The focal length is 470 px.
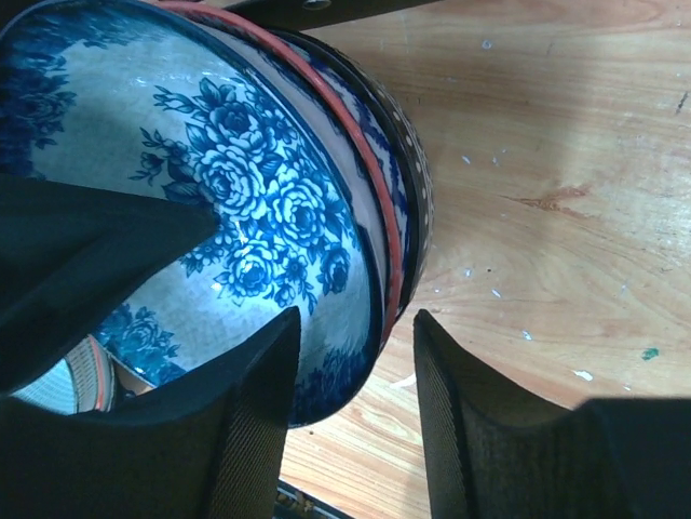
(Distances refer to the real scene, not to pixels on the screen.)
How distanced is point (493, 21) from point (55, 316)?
0.557 ft

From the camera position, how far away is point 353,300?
0.133 meters

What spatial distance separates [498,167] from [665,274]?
69mm

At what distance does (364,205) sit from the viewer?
0.103 meters

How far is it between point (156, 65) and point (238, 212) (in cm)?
5.1

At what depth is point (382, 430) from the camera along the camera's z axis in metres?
0.235

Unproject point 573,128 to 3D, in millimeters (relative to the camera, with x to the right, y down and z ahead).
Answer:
(78, -45, 153)

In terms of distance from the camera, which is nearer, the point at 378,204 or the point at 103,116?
the point at 378,204

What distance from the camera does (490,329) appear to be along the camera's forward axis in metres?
0.190

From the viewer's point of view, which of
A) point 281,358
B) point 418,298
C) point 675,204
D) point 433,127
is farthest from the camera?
point 418,298

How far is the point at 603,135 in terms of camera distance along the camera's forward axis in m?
0.149

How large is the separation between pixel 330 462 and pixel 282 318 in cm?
15.7

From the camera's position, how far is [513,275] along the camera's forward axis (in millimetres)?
178

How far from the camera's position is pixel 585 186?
15.7 centimetres

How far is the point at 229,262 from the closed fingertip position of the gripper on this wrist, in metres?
0.051

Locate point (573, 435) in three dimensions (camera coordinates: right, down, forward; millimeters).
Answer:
(19, 15, 38)

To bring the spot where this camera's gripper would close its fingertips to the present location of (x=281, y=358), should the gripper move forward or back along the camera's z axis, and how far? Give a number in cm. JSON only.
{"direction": "back", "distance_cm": 2.8}

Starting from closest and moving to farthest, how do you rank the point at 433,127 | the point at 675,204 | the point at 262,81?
the point at 262,81 < the point at 675,204 < the point at 433,127

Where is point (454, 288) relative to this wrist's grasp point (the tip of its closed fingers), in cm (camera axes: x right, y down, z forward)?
(4.2, -0.7, 4.3)

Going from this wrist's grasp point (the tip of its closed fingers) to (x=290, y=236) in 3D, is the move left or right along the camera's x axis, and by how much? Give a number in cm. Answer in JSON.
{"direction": "left", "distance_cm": 2.1}

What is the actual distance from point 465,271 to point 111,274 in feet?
0.420

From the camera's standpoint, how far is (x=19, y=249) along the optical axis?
0.125 m

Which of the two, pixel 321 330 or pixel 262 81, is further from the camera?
pixel 321 330

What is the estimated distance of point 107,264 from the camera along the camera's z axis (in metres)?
0.146

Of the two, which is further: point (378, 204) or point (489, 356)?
point (489, 356)

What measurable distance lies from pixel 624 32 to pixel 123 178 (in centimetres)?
16.6

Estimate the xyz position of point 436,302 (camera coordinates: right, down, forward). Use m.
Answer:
(0.039, 0.018, 0.198)
